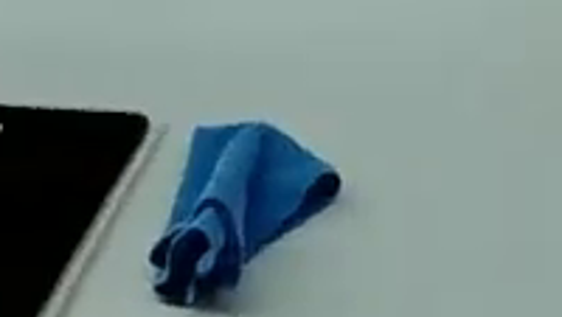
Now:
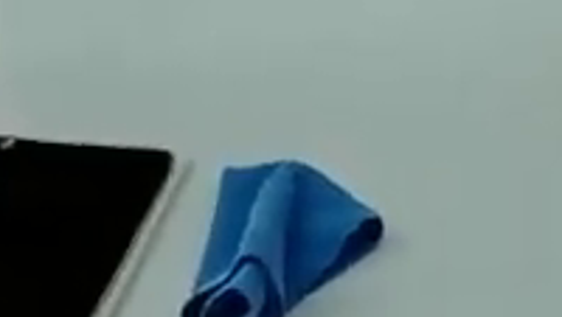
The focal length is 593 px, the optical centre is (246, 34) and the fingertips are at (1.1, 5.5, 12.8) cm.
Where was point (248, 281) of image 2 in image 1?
[209, 223]
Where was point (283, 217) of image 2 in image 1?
[246, 171]
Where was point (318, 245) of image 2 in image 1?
[279, 197]
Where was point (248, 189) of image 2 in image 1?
[215, 145]
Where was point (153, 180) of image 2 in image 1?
[129, 142]
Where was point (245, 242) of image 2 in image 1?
[209, 188]
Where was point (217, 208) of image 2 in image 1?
[187, 164]
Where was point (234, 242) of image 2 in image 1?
[199, 190]
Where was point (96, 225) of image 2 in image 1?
[76, 183]
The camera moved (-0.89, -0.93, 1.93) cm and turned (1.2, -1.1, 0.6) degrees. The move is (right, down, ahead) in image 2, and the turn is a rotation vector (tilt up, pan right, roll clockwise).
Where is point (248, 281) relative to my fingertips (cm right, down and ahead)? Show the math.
In image 1: (209, 223)
Lens distortion: too large to triangulate
Depth by eye ~ 19.5 cm
Right of the camera ~ 0.1 cm
Down from the camera ~ 8.7 cm
From the fingertips = (right, down, depth) - fingertips = (0.1, 8.7, 19.5) - (1.1, 5.5, 12.8) = (-1.0, 3.2, 6.7) cm
Between the fingers? no
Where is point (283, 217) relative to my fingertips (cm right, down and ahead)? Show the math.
In image 1: (246, 171)
Lens distortion: too large to triangulate
Depth by eye ~ 23.4 cm
Right of the camera ~ 1.5 cm
Down from the camera ~ 7.5 cm
From the fingertips = (right, down, depth) - fingertips = (1.5, 7.5, 23.4) - (1.1, 5.5, 12.8) = (0.4, 2.0, 10.6) cm
Between the fingers? no
